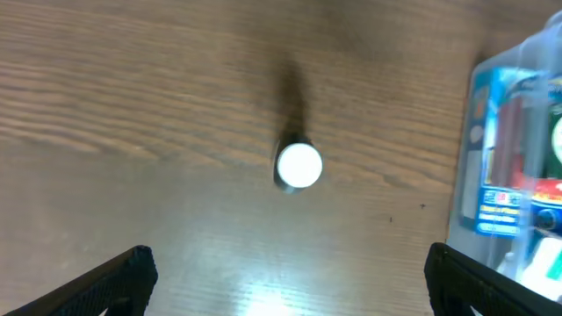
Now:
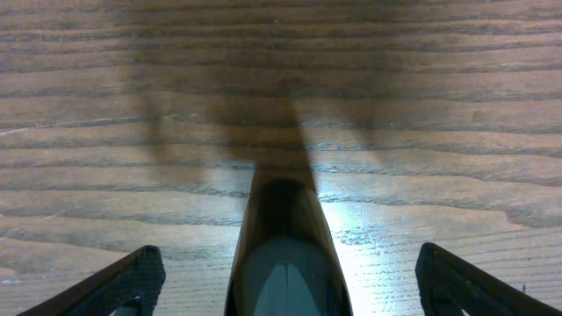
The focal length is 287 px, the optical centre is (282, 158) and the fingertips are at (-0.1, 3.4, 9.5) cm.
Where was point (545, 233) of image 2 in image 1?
[401, 190]
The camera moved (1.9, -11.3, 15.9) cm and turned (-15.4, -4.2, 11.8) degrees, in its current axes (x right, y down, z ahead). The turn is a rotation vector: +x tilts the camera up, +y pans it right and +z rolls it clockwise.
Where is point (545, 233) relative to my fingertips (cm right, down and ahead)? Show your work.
Same point in image 1: (401, 190)
Lens distortion: small
With the camera's turn undone = (401, 190) rotated by (15.4, 4.2, -11.8) degrees = (425, 84)
Shift in y = 84 − 233 = -149 px
Pixels from centre = 84 − 158 = -74 px
Depth = (focal length × move down − pixels from centre × move ahead) / shift = (287 × (-11.3) − (-74) × 15.9) / (-149) = (-3243.1 − (-1176.6)) / (-149) = -2066.5 / (-149) = 13.9 cm
Right of the camera ≈ 13.0 cm
Down from the camera ≈ 3.6 cm
From the fingertips = (right, down, depth) − fingertips = (13.0, 3.6, 13.9) − (-0.1, 3.4, 9.5) = (13.1, 0.2, 4.4) cm
Between the fingers? no
